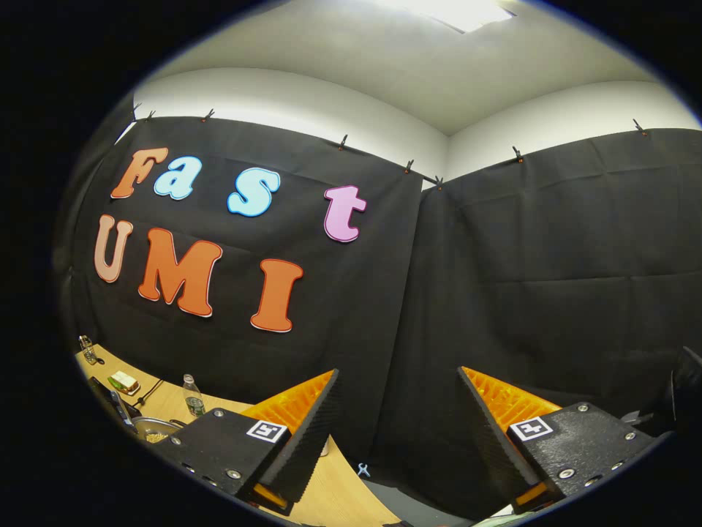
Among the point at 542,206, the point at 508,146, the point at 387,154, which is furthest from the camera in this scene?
the point at 387,154

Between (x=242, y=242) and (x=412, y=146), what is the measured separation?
2173 mm

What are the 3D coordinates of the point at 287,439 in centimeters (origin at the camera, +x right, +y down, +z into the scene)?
(-2.9, 7.4, 6.6)

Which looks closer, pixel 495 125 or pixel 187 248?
pixel 187 248

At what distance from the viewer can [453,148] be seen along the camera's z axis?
2266mm

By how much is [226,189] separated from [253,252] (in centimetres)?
30.7

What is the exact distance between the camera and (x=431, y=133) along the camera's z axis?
90.41 inches

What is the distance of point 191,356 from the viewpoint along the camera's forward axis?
0.633m

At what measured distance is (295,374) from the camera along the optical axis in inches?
29.73

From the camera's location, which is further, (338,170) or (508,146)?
(508,146)

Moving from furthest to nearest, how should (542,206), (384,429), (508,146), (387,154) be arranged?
(387,154)
(508,146)
(384,429)
(542,206)

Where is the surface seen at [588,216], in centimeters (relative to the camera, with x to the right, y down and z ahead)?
(55.9, -15.7, 36.0)

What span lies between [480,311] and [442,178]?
2.821 ft

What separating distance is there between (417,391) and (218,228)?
3.041 ft

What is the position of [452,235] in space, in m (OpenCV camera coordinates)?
(0.381, -0.130, 0.857)

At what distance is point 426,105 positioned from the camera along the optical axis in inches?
79.26

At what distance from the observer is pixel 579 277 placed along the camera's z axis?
0.352 meters

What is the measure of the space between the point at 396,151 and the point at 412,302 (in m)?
1.881

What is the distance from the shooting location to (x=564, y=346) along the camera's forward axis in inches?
13.00

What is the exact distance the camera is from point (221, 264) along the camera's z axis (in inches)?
27.32

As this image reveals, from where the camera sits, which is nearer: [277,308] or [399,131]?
[277,308]

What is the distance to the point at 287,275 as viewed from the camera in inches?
30.27

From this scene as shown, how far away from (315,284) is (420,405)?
595mm
